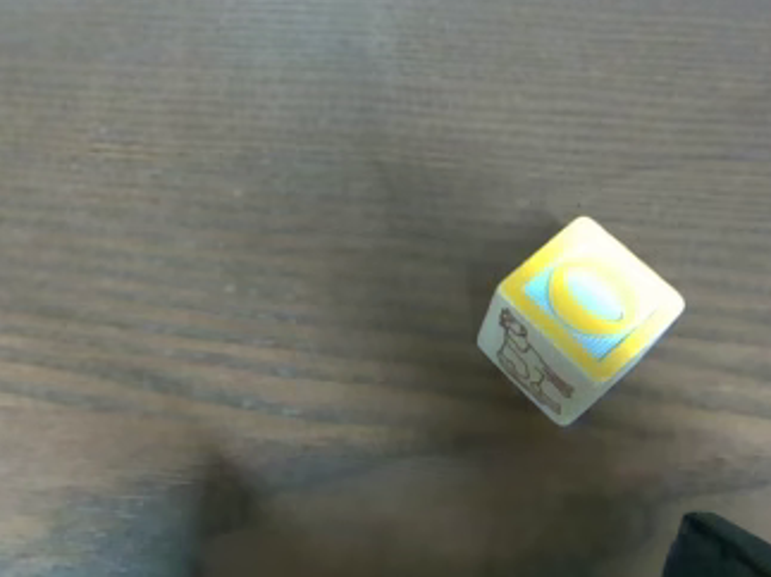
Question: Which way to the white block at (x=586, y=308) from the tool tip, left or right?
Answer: right

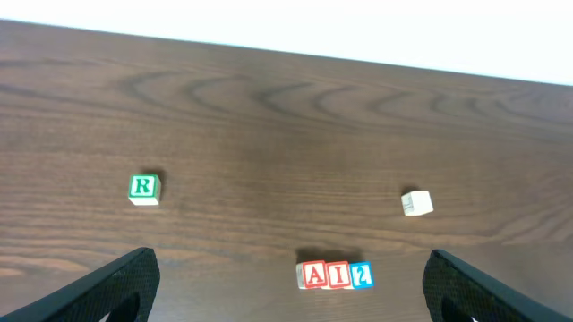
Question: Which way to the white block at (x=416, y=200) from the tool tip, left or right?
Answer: right

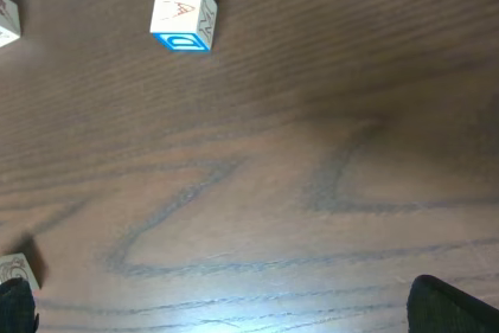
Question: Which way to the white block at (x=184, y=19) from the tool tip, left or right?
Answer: left

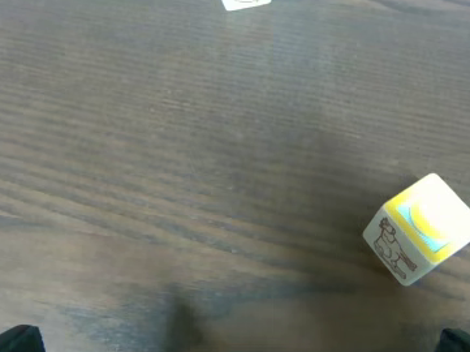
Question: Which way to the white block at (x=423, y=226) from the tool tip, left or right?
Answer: right

